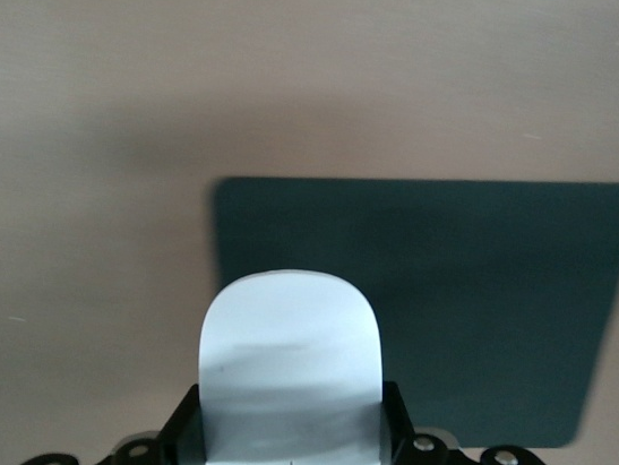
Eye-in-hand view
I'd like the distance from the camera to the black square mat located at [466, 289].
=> 22 centimeters
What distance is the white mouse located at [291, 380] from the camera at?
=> 14 centimeters
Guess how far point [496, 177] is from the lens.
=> 20 centimeters
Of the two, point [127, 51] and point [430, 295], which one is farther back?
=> point [430, 295]
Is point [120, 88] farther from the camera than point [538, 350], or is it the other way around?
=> point [538, 350]
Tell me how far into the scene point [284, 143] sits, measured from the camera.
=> 20 centimeters
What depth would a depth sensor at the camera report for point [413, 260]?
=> 22 centimeters
